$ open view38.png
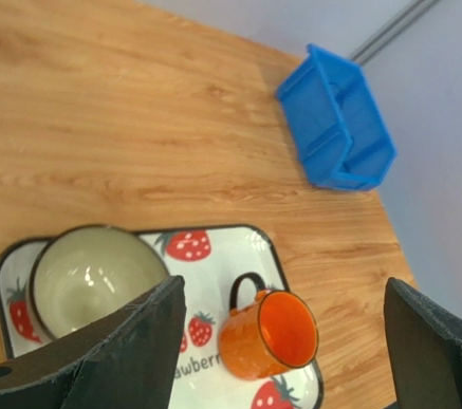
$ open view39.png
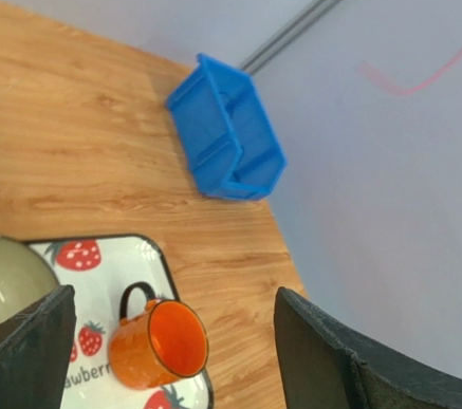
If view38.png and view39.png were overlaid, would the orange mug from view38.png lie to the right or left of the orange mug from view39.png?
Right
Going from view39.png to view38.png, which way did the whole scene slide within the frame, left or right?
Right
